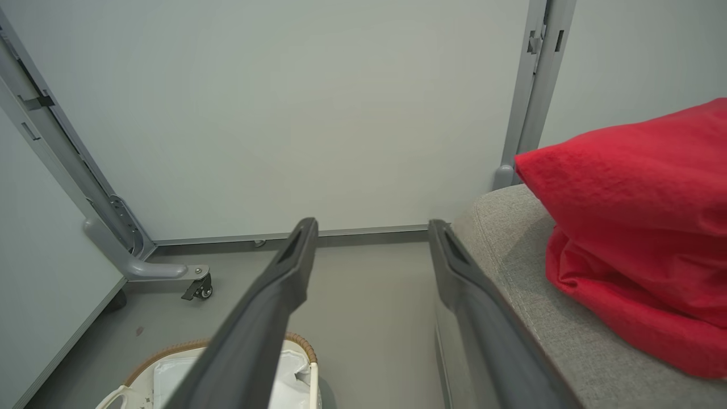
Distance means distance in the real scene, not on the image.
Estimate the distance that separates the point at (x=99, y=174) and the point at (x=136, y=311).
352 mm.
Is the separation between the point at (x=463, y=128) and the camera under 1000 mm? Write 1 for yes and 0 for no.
1
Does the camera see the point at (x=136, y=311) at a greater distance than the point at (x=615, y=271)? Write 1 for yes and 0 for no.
1
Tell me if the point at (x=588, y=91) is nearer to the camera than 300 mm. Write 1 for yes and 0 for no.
0
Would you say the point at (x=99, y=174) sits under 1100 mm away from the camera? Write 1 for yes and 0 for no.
1
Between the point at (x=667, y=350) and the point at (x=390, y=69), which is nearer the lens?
The point at (x=667, y=350).
